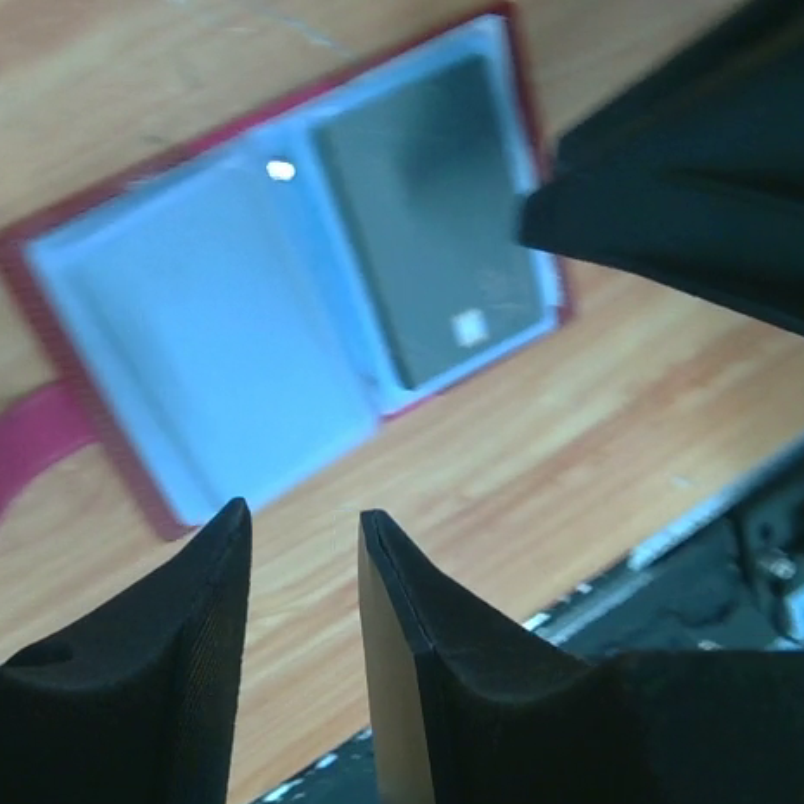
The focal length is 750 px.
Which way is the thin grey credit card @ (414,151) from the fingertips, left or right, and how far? Around 28mm right.
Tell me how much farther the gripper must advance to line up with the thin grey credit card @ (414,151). That'd be 110mm.
